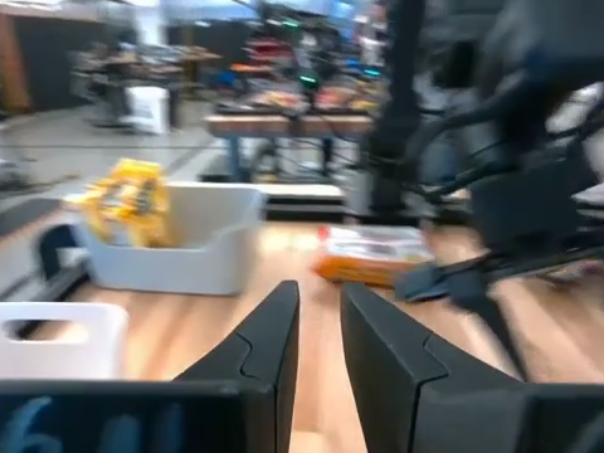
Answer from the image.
width of the yellow Maruchan noodle packet near (369,253)?
A) 26.5 centimetres B) 18.0 centimetres C) 12.3 centimetres

C

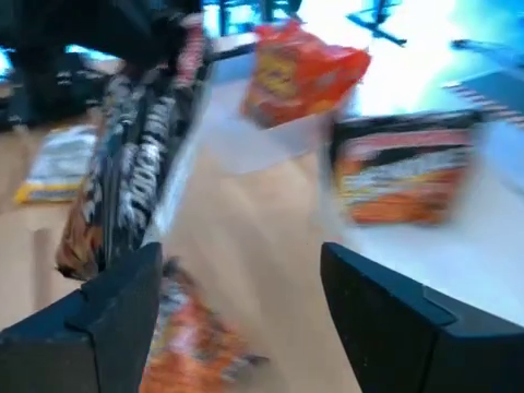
width of the packet near (401,156)?
A) 11.9 centimetres B) 20.5 centimetres C) 6.9 centimetres D) 35.3 centimetres

A

